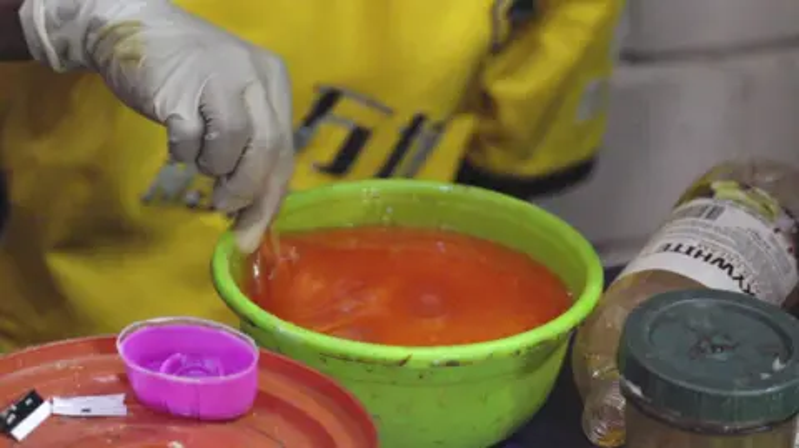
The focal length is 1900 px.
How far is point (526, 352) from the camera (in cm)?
117.3
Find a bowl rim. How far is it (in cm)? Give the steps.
Pixel: (418, 353)
Opposite edges: (215, 287), (601, 287)
Apparent size = 601 - 215 = 386 px
Actual size ~ 23.9 cm
Depth = focal length * actual size / apparent size = 1900 * 23.9 / 386 = 117.6 cm
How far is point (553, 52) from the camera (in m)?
1.543
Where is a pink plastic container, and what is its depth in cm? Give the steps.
Pixel: (190, 367)
Opposite edges: (117, 347), (257, 385)
Apparent size = sqrt((257 - 117)**2 + (385 - 347)**2) = 145 px
Actual size ~ 8.7 cm
Depth = focal length * actual size / apparent size = 1900 * 8.7 / 145 = 114.0 cm
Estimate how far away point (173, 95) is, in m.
1.222
